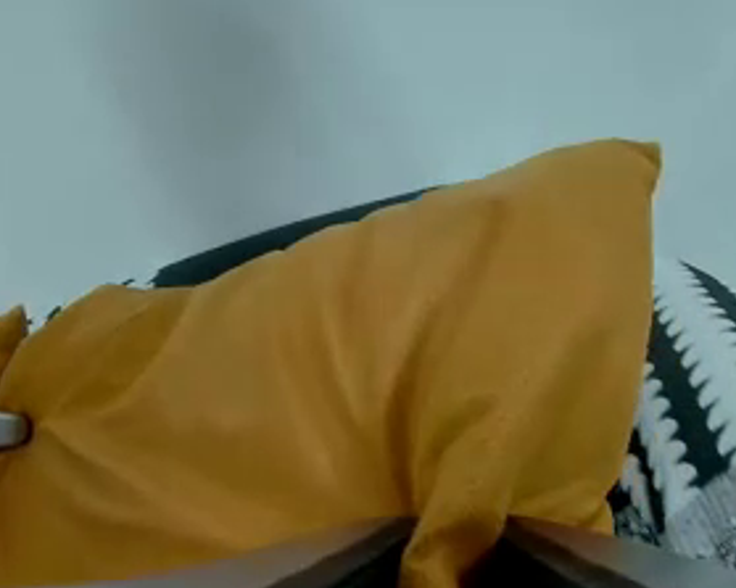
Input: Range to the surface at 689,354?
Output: approximately 0.209 m
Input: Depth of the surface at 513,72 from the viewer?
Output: approximately 0.390 m
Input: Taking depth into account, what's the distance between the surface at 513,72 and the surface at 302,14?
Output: approximately 0.235 m
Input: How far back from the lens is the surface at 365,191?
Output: approximately 0.451 m
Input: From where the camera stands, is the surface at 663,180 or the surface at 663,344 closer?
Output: the surface at 663,344
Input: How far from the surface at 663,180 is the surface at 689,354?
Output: approximately 0.319 m
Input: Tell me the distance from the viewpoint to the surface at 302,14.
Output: approximately 0.387 m
